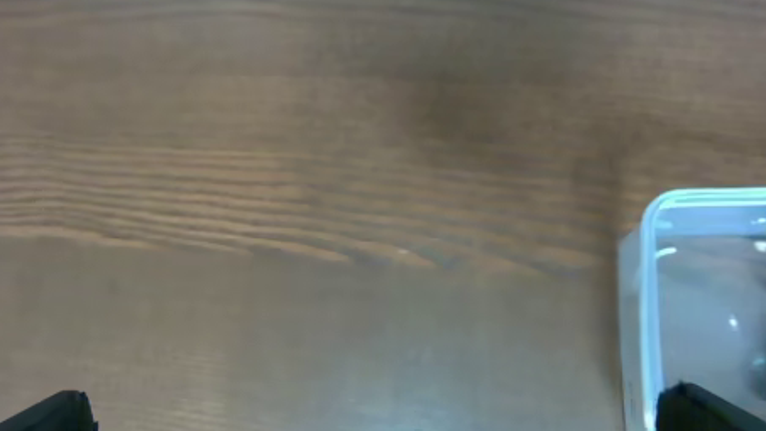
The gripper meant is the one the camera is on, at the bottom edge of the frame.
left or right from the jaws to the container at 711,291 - Right
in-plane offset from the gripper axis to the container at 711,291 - 8.4 inches right, then 5.1 inches down
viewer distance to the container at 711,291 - 14.3 inches
